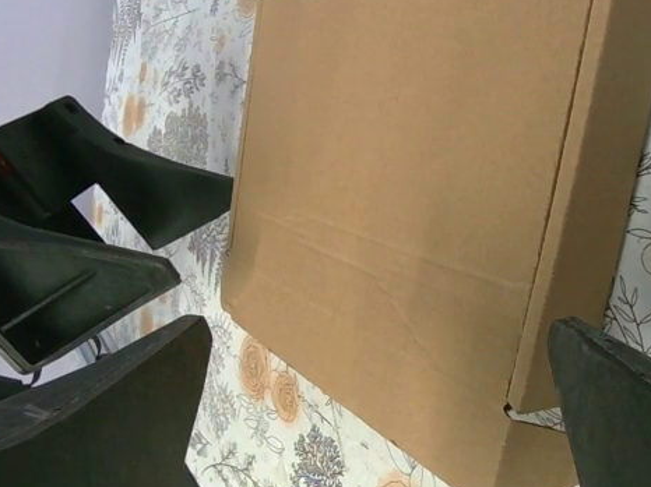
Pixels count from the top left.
gap fingertips the box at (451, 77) (metres) = 0.08
